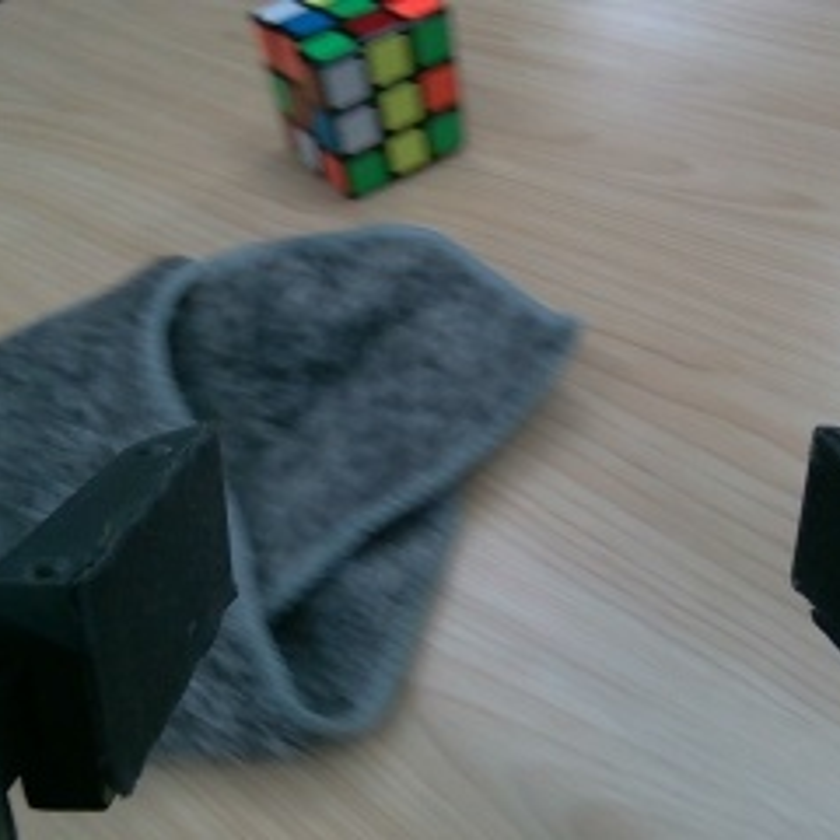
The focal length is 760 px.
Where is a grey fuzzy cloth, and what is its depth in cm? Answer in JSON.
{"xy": [362, 358], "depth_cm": 21.9}
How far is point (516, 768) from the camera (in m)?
0.167
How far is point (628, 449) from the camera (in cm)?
21.6
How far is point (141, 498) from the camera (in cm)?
7.5
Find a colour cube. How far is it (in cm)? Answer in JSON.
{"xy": [362, 64], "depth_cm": 26.6}
